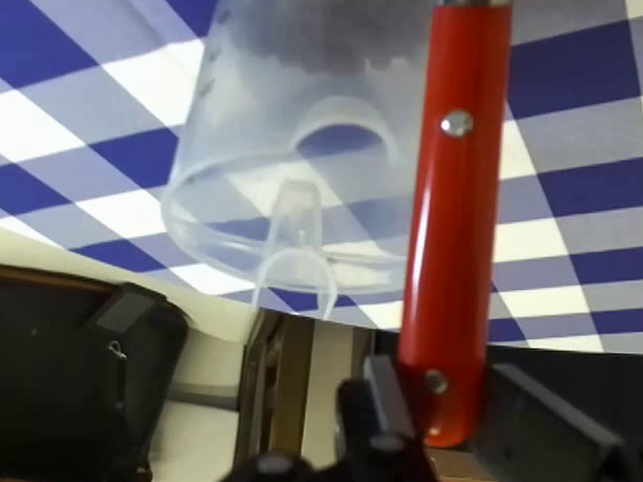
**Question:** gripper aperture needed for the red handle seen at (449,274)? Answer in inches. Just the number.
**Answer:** 0.6

